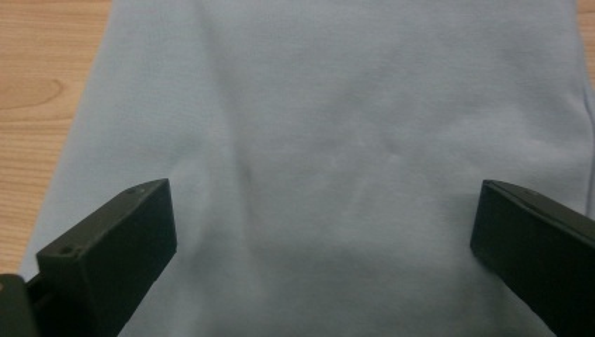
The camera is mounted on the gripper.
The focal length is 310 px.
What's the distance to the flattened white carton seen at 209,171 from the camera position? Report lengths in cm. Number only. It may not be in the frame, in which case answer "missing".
missing

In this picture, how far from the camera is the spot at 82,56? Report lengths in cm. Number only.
15.2

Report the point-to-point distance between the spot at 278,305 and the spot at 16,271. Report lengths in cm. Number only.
11.6

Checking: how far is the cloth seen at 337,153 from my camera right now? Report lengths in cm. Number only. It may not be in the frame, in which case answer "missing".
12.1

